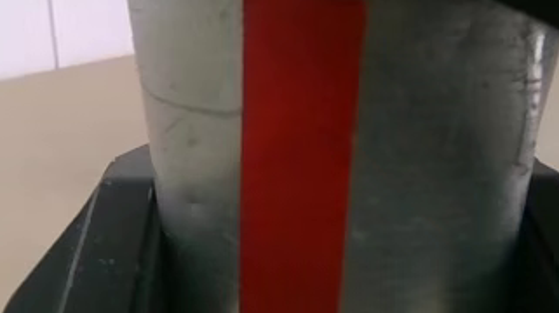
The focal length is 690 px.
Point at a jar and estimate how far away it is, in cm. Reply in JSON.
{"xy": [335, 223], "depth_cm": 6.3}
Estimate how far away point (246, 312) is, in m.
0.07
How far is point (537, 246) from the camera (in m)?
0.07
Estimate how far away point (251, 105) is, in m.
0.06
